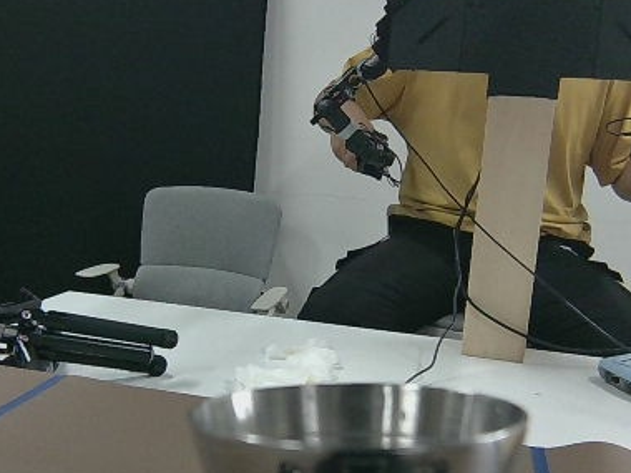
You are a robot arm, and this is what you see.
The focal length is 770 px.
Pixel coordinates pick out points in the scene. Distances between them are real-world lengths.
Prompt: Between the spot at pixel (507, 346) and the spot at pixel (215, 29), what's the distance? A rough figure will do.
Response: 1.6 m or so.

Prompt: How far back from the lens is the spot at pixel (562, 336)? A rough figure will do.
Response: 1.4 m from the camera.

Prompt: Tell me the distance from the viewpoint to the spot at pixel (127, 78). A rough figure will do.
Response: Looks like 2.5 m.

